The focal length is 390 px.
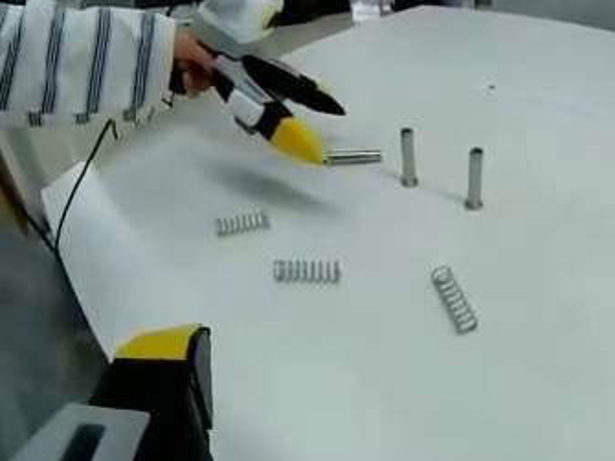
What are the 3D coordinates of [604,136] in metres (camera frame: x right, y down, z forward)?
(0.352, -0.106, 0.357)

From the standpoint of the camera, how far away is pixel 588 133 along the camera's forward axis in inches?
14.55

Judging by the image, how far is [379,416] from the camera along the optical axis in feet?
0.690

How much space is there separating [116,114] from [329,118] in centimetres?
28.3

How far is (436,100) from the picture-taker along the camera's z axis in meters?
0.503

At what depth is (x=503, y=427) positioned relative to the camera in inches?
7.13

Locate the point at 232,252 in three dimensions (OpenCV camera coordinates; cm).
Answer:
(-6.8, 2.1, 34.7)

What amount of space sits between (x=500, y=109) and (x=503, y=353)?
0.365 m

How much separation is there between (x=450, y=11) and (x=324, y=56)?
1.708 ft

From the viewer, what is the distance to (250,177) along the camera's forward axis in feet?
1.433

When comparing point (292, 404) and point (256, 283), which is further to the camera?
point (256, 283)

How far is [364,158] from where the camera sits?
1.341ft

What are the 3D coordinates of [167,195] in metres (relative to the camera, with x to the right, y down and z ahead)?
(-0.168, -0.035, 0.443)

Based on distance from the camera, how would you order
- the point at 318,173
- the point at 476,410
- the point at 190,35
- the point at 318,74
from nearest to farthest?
1. the point at 476,410
2. the point at 190,35
3. the point at 318,173
4. the point at 318,74

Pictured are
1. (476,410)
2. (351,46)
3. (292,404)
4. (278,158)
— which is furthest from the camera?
(351,46)

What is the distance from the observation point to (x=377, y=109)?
1.666ft

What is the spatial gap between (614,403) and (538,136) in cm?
32.9

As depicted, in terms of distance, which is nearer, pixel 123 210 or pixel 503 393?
pixel 503 393

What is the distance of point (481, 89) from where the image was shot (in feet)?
1.668

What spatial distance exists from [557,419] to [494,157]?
28.6 centimetres

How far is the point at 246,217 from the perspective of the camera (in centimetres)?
37.5

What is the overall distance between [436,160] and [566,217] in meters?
0.153
